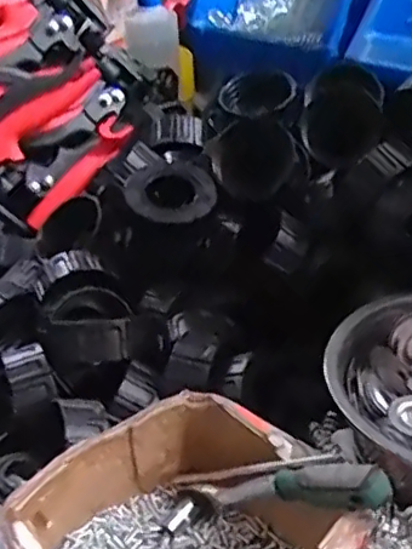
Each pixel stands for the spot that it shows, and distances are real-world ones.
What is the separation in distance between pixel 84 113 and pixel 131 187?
25.4 cm

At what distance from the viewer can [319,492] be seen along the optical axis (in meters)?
0.343

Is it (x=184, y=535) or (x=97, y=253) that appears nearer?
(x=184, y=535)

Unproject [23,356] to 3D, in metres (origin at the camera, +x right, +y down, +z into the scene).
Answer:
(-0.122, 0.056, 0.474)

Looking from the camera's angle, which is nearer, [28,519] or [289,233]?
[28,519]

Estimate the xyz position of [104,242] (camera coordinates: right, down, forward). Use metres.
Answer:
(-0.078, -0.023, 0.555)

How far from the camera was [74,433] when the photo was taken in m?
0.410

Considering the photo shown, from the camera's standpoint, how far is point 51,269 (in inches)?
20.66

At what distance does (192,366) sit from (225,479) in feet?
0.245

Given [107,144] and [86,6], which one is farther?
[86,6]

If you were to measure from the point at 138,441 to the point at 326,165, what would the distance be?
29.6 cm

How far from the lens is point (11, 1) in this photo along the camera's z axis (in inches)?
30.61

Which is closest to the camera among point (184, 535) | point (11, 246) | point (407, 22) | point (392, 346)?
point (184, 535)

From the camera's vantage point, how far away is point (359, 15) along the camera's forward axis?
2.152ft

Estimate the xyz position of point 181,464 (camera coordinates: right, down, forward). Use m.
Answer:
(-0.016, 0.121, 0.438)

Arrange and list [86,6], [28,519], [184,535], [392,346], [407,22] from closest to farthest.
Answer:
[28,519]
[184,535]
[392,346]
[407,22]
[86,6]

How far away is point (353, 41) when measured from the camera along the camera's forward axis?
651 millimetres

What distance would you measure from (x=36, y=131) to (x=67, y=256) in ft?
0.799

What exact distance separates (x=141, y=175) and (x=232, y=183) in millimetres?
69

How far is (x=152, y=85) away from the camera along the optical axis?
0.696 meters

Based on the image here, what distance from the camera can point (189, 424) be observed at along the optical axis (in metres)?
0.425

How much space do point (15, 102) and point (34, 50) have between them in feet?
0.269

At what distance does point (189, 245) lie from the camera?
556 millimetres
